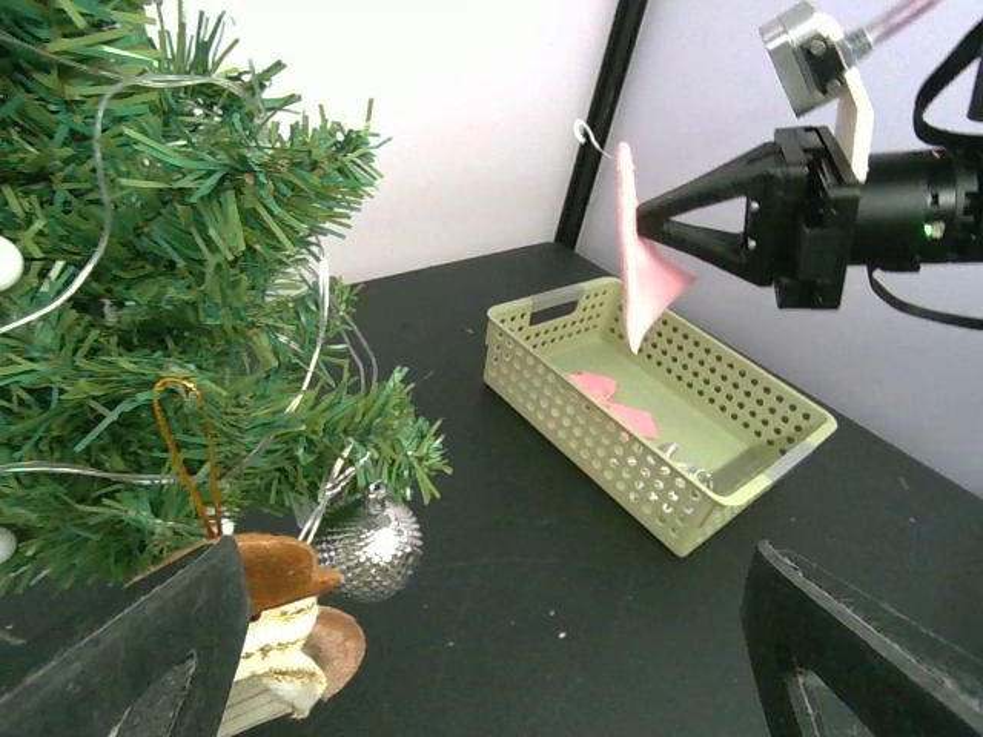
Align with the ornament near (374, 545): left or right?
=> Left.
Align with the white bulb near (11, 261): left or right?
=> Left.
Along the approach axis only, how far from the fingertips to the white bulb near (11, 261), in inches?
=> 2.8 in.
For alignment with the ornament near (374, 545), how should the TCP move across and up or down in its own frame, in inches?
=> Left 2.0 in and down 3.9 in.
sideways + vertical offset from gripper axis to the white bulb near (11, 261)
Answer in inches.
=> Left 4.8 in and up 1.3 in.
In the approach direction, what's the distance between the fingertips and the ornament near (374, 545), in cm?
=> 11.9 cm.
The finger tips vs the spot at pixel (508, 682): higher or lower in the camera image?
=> Higher.
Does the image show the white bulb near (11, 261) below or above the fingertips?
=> Above.
